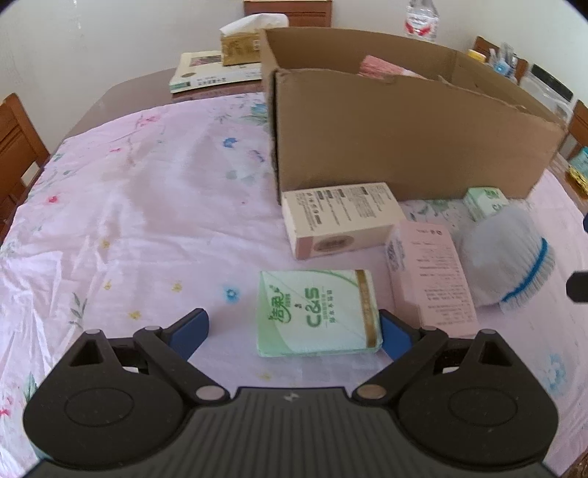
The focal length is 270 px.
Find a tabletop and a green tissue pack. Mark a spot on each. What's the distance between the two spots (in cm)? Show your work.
Tabletop: pixel (147, 206), depth ≈ 20.7 cm
Green tissue pack: pixel (318, 313), depth ≈ 13.6 cm
Gap across the image ≈ 15.1 cm
Depth gap = 20.7 - 13.6 = 7.1 cm
Straight-line distance = √(gap across the image² + depth gap²) = √(15.1² + 7.1²) = 16.7 cm
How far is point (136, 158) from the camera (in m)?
0.250
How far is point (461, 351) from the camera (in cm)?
8.0
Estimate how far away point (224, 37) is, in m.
0.353
